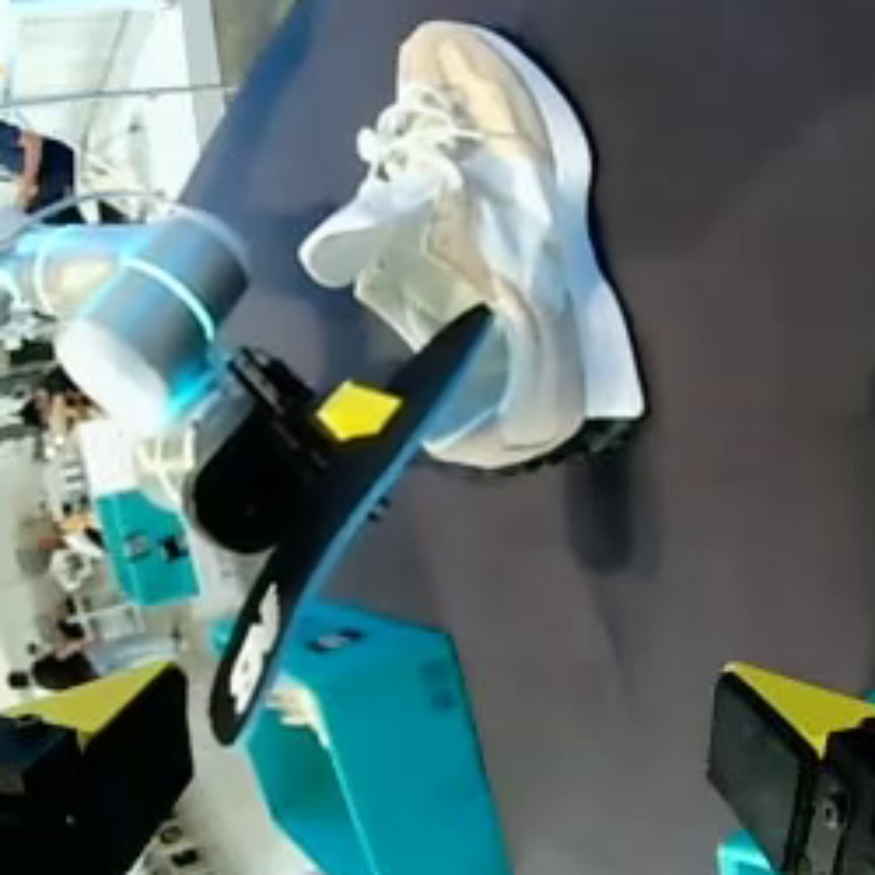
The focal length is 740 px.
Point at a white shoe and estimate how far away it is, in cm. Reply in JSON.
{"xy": [470, 208], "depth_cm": 37.9}
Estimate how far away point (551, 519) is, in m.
0.507
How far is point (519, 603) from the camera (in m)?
0.552
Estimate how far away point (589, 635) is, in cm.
49.3
